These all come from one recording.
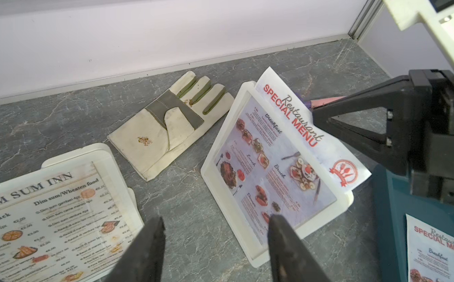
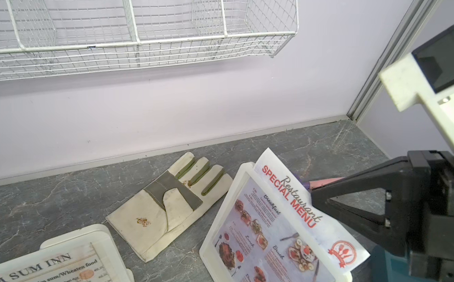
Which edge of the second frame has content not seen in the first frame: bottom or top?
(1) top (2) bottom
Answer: 1
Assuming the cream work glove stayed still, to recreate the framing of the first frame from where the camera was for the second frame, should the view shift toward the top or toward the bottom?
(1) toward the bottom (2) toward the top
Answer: 1
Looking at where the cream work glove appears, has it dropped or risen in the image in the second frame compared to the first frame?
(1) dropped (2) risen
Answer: 1
